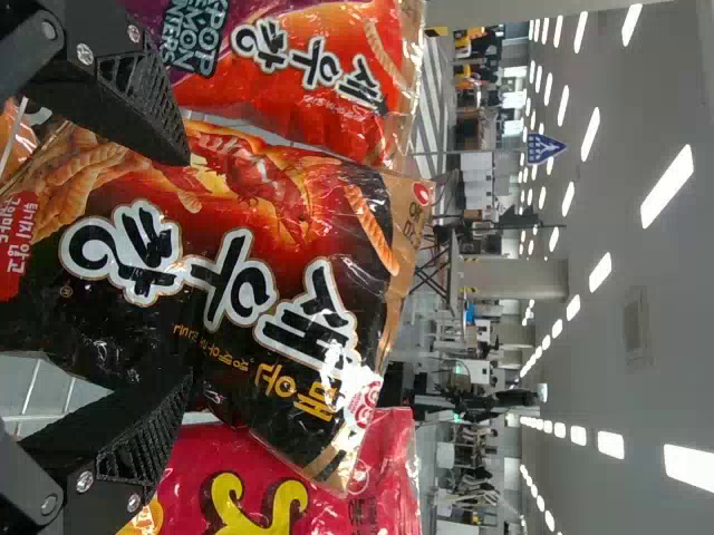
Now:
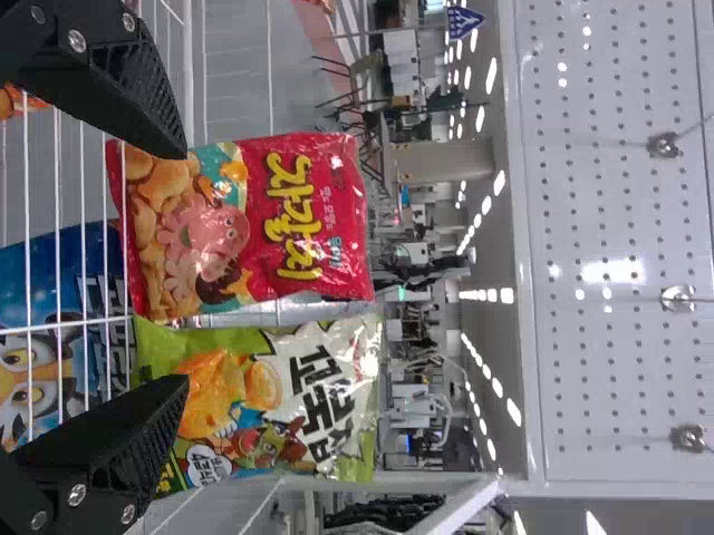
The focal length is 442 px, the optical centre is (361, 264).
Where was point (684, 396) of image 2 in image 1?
out of view
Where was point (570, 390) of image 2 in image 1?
out of view
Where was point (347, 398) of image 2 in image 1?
out of view
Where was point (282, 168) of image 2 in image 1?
[247, 510]
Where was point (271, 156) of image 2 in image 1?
[229, 478]
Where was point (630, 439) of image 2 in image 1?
out of view
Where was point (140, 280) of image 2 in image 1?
out of view
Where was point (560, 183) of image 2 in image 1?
out of view
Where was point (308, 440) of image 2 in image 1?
out of view
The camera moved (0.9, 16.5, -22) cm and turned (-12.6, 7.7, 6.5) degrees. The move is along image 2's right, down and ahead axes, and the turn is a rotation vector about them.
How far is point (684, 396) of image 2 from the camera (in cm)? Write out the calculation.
In image 1: out of view, so can't triangulate
Estimated depth: about 39.9 cm
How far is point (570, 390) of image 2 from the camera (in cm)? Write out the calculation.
In image 1: out of view, so can't triangulate
Estimated depth: about 41.2 cm
